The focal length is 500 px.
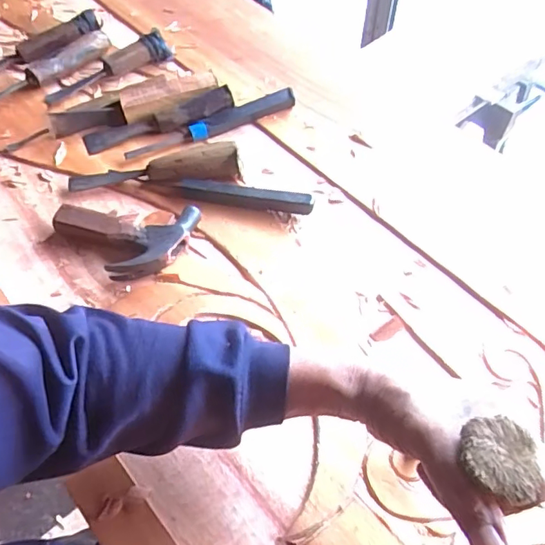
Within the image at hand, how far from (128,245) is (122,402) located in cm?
23.6

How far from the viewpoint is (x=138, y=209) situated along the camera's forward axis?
1.901ft

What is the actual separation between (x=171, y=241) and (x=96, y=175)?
15.1 cm

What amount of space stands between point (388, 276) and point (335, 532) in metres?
0.248

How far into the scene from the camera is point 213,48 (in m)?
0.747

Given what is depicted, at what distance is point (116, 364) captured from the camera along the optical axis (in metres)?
0.336

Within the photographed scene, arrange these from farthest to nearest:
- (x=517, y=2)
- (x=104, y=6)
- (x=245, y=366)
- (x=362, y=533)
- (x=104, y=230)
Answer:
1. (x=517, y=2)
2. (x=104, y=6)
3. (x=104, y=230)
4. (x=362, y=533)
5. (x=245, y=366)

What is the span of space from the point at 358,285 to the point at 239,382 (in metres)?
0.227

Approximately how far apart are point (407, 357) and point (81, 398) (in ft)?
0.953

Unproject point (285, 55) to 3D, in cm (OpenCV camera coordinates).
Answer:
(1.8, -31.6, 73.1)

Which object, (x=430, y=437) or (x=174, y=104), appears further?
(x=174, y=104)

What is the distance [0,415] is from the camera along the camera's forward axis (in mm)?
276

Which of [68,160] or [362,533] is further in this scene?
[68,160]

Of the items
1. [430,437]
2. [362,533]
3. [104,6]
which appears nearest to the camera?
[430,437]

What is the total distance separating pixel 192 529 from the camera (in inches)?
15.76

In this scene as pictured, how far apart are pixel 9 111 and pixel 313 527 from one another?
62.7cm

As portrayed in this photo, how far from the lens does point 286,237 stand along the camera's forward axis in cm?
55.4

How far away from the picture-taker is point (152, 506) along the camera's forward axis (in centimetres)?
40.7

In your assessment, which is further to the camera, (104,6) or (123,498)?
(104,6)

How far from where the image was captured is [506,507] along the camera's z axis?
10.54 inches

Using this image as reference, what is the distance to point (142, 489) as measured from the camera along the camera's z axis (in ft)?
1.350

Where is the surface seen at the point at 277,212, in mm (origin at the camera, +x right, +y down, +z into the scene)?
(5, -67, 569)

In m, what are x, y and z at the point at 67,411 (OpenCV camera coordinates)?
(-0.132, 0.090, 0.325)
